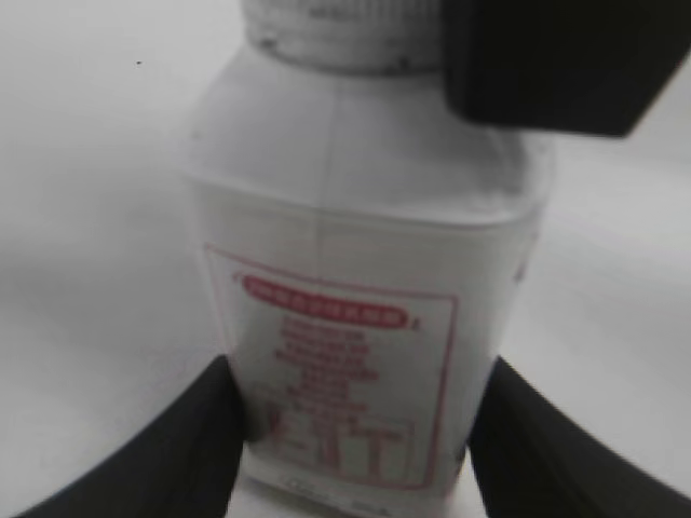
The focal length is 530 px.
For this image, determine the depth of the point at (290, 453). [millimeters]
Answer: 106
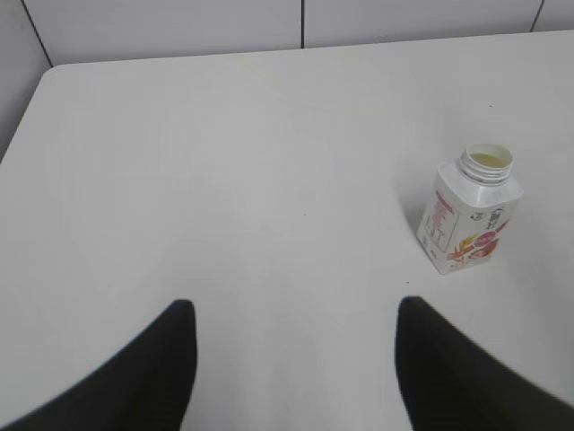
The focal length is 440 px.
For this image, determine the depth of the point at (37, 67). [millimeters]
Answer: 683
